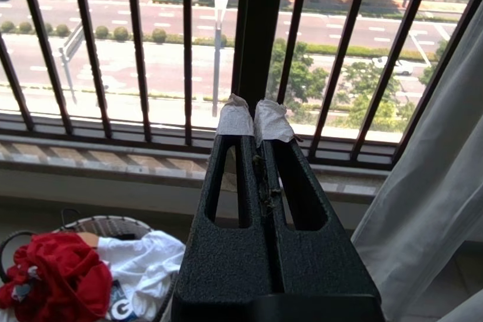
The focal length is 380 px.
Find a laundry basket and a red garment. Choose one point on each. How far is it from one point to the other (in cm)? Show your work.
Laundry basket: pixel (112, 226), depth ≈ 98.4 cm
Red garment: pixel (67, 299), depth ≈ 75.4 cm
Difference in the image plane ≈ 8.7 cm
Depth difference = 98.4 − 75.4 = 23.0 cm
Distance = √(difference in the image plane² + depth difference²) = √(8.7² + 23.0²) = 24.6 cm
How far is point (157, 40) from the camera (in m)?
1.002
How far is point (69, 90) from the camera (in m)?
1.144
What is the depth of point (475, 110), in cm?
54.0
